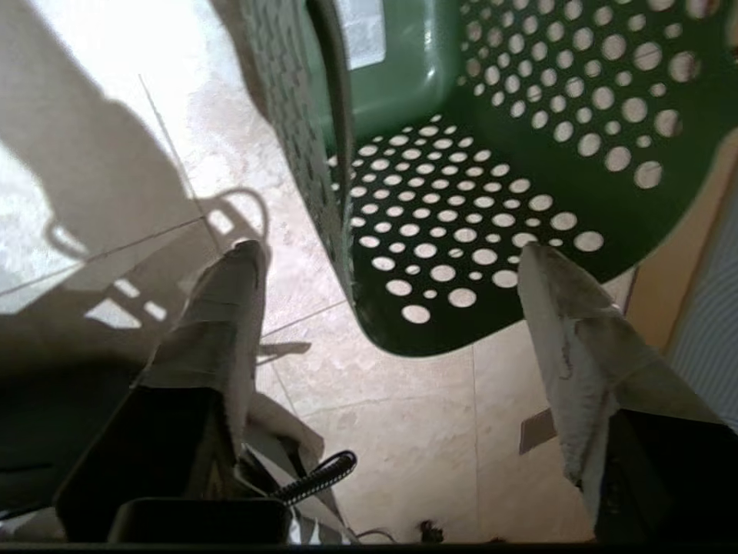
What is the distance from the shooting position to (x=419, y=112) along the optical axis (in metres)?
0.578

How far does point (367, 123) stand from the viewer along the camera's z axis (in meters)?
0.565

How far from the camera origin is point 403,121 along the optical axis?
0.576 metres

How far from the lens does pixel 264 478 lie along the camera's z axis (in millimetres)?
650

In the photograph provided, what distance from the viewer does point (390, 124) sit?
575 mm

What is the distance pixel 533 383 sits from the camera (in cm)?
115.9

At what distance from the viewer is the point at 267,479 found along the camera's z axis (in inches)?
25.67
